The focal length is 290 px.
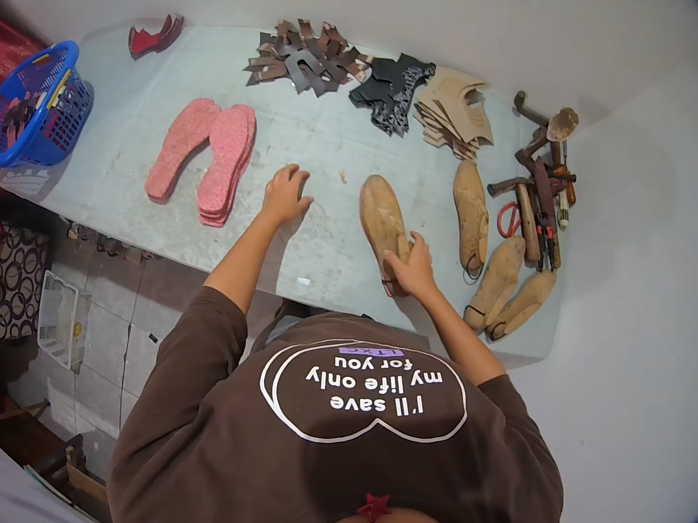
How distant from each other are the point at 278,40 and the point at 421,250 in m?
0.630

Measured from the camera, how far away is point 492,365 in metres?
0.380

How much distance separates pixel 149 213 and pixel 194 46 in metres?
0.532

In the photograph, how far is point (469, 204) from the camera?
0.565 meters

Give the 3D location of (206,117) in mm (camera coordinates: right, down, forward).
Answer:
(-317, -325, 541)

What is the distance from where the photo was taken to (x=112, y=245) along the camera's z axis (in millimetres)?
985

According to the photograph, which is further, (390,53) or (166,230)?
(390,53)

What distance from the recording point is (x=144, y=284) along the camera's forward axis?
118.4 cm

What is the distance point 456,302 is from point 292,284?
0.342m

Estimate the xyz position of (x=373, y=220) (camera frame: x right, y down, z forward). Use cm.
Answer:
(4.6, -7.7, 55.3)

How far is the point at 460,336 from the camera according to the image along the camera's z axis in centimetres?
40.4

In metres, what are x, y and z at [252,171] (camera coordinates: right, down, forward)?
(-0.201, -0.189, 0.569)

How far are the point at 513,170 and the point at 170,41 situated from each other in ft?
3.456

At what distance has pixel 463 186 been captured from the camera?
1.926 ft

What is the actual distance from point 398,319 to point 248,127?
507mm

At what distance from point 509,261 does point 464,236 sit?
12.1cm

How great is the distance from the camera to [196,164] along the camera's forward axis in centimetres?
55.8

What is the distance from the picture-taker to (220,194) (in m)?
0.518

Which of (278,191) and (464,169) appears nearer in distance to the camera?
(278,191)

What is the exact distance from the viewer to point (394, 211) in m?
0.546
